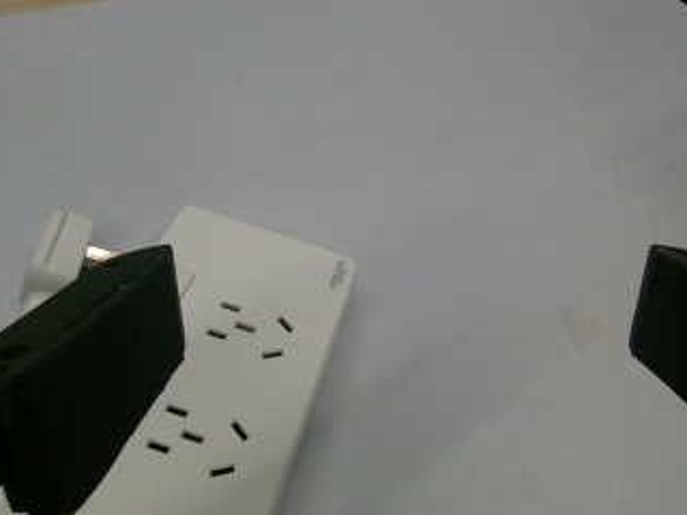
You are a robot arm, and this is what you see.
What's the depth of pixel 630,481 in this frame, in centimetres? No need to be exact. Tell me briefly. -> Approximately 19 centimeters.
From where this photo was taken, how far away is pixel 385,224, in centimetres? No need to be exact. Tell me briefly. -> Its depth is about 25 centimeters.
For this photo, is pixel 320,114 or pixel 254,400 closer to the camera? Tell me briefly. -> Going with pixel 254,400.
Pixel 61,138 vs pixel 129,265: is the first one nearer the camera? Answer yes or no. -> No
How far is pixel 600,288 from where the picture was taken, in centimetres? No need to be exact. Tell me briefly. -> Estimated at 24 centimeters.
Straight-line distance, pixel 320,114 to pixel 630,481, in centimetres? No need to be exact. Tell me briefly. -> approx 25 centimeters
